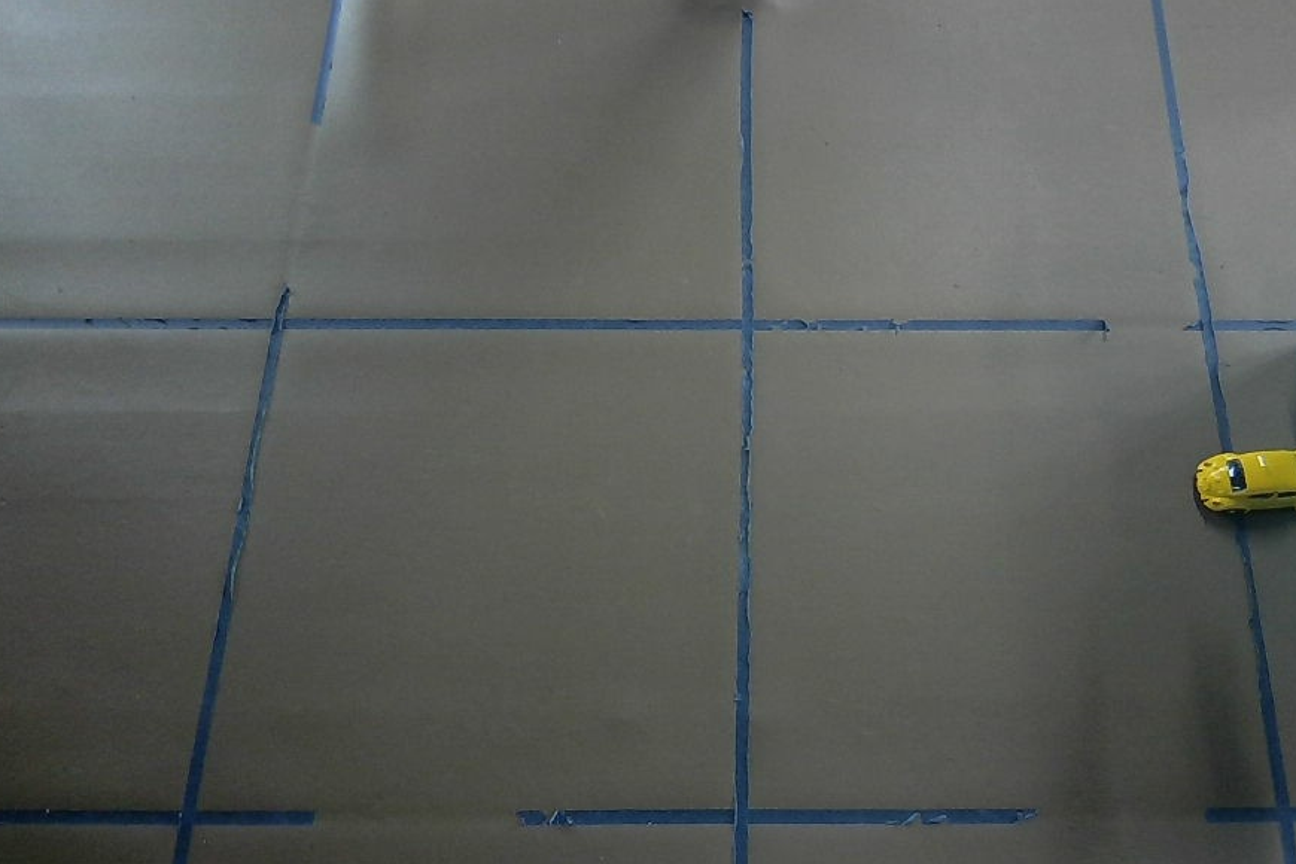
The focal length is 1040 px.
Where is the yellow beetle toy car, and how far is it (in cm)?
(1243, 480), 81.1 cm
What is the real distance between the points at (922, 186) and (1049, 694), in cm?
46.1
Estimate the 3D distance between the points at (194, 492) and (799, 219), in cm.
55.4
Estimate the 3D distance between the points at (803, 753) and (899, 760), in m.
0.070
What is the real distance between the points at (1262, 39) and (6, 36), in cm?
121.5
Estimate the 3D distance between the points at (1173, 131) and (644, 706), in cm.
70.7
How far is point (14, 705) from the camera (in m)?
0.782
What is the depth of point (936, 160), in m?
0.963
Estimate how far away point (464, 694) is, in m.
0.788
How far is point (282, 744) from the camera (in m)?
0.769
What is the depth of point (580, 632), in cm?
80.2
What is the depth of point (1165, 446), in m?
0.861
